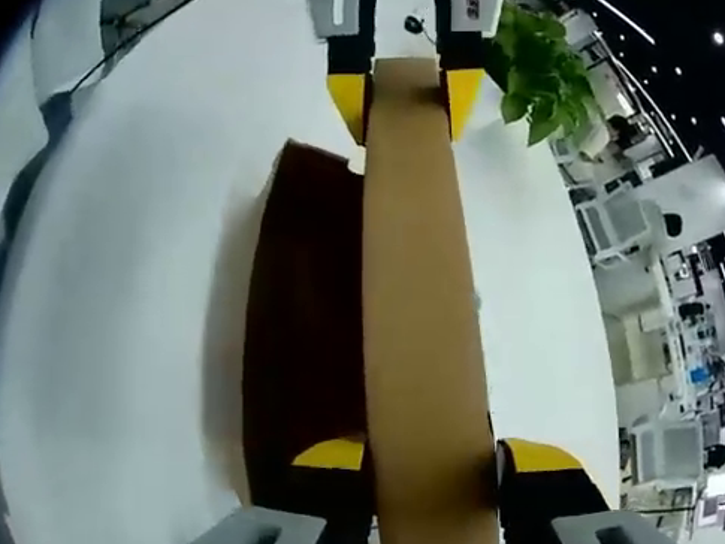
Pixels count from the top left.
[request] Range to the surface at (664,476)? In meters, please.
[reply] Around 0.905 meters
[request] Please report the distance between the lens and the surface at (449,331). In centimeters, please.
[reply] Around 10.0 centimeters
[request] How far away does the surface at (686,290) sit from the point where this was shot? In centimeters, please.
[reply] Around 274.0 centimeters
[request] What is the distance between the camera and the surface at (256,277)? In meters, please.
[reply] Around 0.201 meters
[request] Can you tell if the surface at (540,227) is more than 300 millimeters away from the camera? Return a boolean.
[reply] True
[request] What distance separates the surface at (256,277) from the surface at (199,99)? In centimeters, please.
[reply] Around 29.2 centimeters
